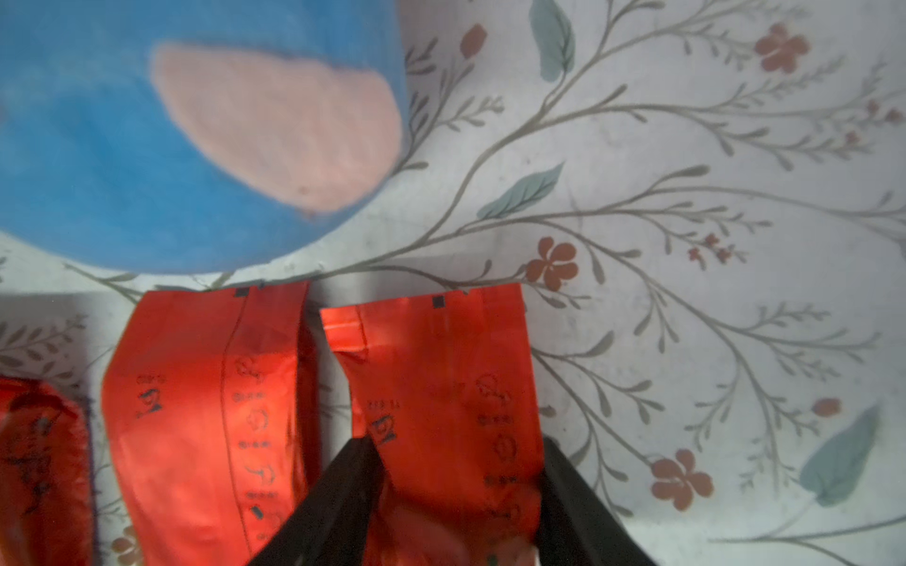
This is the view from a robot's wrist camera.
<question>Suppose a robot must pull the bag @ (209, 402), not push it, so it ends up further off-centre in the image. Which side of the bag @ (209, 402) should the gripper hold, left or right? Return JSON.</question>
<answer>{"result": "left"}</answer>
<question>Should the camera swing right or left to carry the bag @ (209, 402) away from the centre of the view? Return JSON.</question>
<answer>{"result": "right"}</answer>
